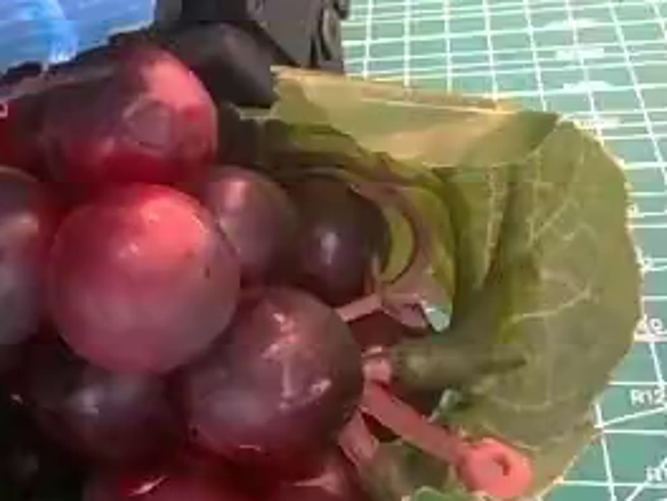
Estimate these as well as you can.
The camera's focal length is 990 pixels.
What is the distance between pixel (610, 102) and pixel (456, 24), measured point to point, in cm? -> It comes to 5.4 cm.
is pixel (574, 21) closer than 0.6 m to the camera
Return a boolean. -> True
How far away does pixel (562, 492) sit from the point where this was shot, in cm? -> Approximately 14.8 cm.
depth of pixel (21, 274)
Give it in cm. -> Pixel (21, 274) sits about 9.3 cm away.
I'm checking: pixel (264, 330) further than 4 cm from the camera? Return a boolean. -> True
